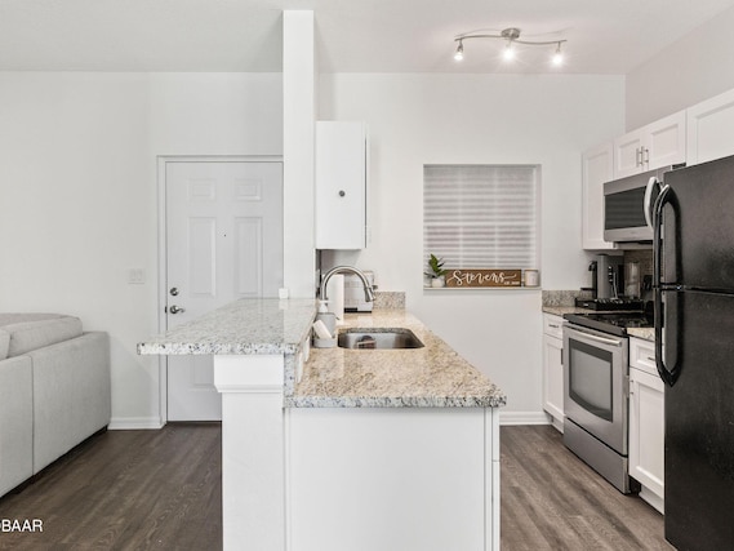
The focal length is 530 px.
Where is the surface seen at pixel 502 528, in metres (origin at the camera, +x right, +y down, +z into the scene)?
(0.61, 1.15, 2.40)

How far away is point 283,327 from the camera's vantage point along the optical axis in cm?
171

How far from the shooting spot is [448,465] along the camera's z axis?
4.79 ft

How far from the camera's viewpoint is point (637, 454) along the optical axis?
2.68 metres

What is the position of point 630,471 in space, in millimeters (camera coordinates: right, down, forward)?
(1346, 1004, 2738)

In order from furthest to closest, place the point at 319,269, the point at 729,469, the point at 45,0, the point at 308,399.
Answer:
the point at 319,269, the point at 45,0, the point at 729,469, the point at 308,399

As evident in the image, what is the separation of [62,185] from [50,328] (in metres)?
1.16

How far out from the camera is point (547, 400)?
3869 millimetres

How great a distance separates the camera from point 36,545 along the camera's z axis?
88.4 inches

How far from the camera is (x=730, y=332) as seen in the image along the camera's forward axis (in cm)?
176

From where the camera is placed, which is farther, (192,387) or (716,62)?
(192,387)

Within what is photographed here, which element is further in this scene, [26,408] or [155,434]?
[155,434]

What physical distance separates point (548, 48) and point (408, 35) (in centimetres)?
96

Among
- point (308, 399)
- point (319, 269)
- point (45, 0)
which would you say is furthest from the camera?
point (319, 269)

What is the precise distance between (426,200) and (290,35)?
1.64 metres

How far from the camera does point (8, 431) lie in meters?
2.61

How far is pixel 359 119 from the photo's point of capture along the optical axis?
3889mm

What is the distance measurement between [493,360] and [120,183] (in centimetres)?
306

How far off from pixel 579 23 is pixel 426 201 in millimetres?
1531

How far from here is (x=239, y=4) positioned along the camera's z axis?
276 cm

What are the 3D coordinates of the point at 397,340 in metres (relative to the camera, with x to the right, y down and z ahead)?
(0.16, 0.34, 2.79)

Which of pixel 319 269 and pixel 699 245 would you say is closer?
pixel 699 245

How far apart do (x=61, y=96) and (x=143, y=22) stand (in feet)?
4.14
